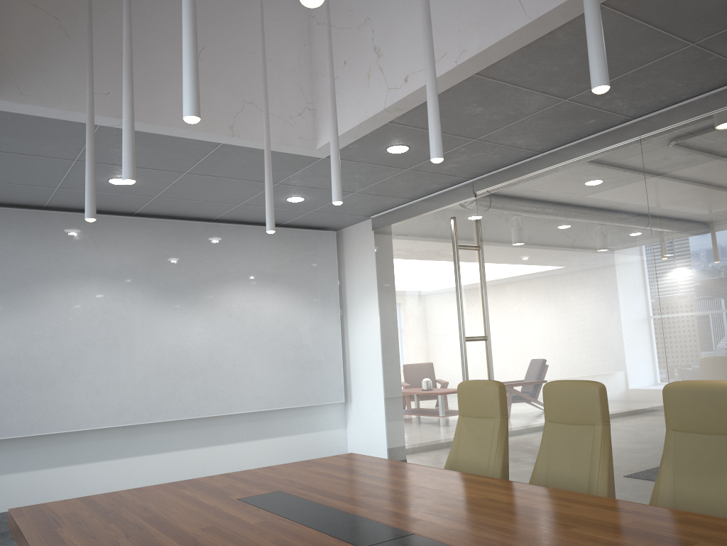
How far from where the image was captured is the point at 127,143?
11.2ft

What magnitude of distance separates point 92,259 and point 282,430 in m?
3.34

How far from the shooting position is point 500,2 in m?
3.86

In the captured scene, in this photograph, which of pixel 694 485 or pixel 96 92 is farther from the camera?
pixel 96 92

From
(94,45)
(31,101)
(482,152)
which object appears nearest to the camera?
(31,101)

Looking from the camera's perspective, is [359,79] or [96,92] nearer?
[96,92]

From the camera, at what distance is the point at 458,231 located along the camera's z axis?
23.8ft

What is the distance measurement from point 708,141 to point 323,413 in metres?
6.03

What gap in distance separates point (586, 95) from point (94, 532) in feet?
14.3

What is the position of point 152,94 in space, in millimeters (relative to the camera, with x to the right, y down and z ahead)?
(-1638, -1384, 4899)

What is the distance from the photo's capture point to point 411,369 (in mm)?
7924

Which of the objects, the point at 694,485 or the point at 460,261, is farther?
the point at 460,261

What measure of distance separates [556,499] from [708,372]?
259 centimetres

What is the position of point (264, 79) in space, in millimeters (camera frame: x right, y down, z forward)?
(-805, -1573, 5118)

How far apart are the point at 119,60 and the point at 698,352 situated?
502 centimetres

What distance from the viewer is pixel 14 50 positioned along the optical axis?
4.38m

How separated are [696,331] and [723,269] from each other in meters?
0.53

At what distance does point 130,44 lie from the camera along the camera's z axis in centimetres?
349

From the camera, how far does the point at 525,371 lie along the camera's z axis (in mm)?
6408

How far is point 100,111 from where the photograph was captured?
465 cm

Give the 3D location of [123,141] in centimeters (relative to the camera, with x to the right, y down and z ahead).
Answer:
(-130, -71, 341)

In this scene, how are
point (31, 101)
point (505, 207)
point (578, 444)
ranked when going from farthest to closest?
point (505, 207)
point (31, 101)
point (578, 444)

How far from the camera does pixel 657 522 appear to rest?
2.55 metres
